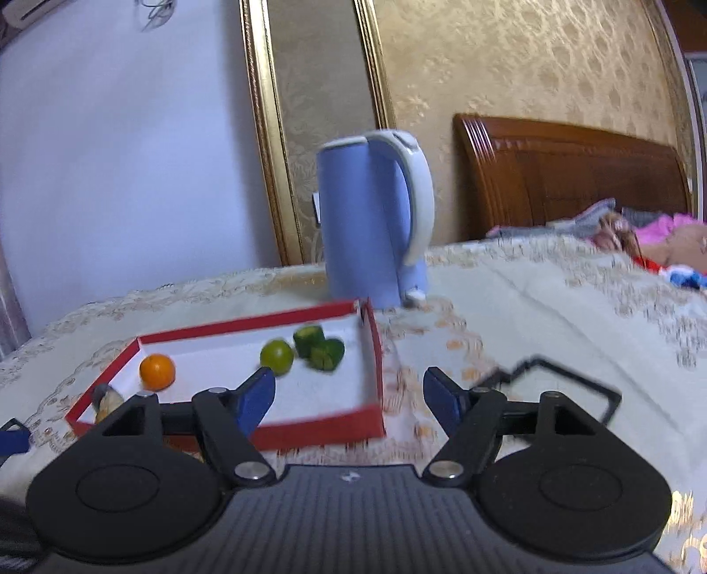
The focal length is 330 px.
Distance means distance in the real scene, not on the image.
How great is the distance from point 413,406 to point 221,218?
3.077 ft

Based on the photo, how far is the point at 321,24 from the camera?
77.4 centimetres

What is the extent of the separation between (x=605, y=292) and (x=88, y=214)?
143.5 cm

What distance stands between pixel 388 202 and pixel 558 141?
1070mm

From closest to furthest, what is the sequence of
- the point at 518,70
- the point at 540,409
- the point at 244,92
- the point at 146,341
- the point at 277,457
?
the point at 540,409, the point at 277,457, the point at 146,341, the point at 244,92, the point at 518,70

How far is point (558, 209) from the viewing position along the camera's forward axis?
100.7cm

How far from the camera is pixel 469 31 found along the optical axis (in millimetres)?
878

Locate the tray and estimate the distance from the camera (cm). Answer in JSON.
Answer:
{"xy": [318, 431], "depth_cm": 21.6}

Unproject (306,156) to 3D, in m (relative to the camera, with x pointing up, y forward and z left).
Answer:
(0.403, 0.901, 0.126)

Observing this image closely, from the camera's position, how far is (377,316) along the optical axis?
0.43 meters

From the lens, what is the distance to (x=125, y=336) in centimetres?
48.7

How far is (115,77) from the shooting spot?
0.76 m

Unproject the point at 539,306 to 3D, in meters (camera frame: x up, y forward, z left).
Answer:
(-0.015, 0.370, -0.240)

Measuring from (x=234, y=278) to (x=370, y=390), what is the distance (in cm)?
52.5

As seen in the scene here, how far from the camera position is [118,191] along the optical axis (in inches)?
35.22

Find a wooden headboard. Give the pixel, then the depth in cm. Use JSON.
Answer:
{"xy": [565, 176], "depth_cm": 99.8}

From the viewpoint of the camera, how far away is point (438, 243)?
3.572 ft

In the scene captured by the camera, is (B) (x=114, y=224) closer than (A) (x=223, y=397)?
No

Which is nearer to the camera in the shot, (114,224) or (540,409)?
(540,409)
